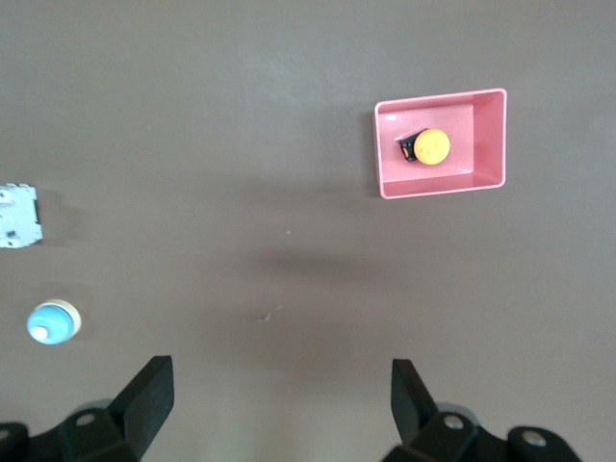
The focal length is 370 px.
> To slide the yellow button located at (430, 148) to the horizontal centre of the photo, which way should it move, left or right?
left
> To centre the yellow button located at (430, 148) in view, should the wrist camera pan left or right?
right
